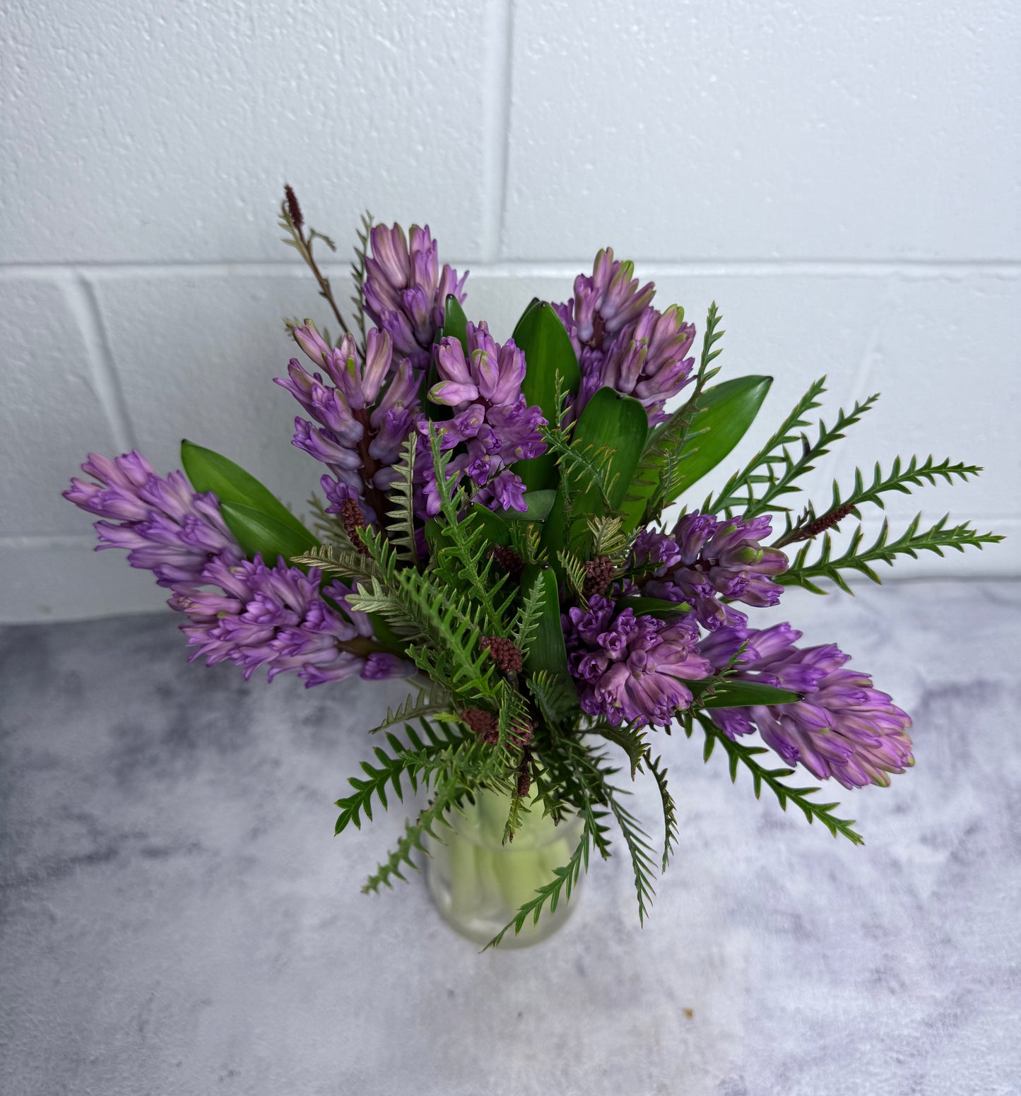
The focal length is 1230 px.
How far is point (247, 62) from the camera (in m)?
0.58
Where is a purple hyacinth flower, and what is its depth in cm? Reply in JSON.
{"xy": [280, 624], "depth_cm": 49.1}
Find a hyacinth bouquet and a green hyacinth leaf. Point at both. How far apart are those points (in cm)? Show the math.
Hyacinth bouquet: at (533, 563), depth ≈ 47.4 cm
Green hyacinth leaf: at (543, 379), depth ≈ 48.8 cm
Difference across the image ≈ 7.3 cm
Depth difference = 48.8 - 47.4 = 1.4 cm
Distance = √(difference across the image² + depth difference²) = √(7.3² + 1.4²) = 7.4 cm
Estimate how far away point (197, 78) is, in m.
0.58
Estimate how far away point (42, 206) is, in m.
0.62
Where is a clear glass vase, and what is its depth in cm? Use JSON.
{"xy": [499, 869], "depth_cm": 63.0}
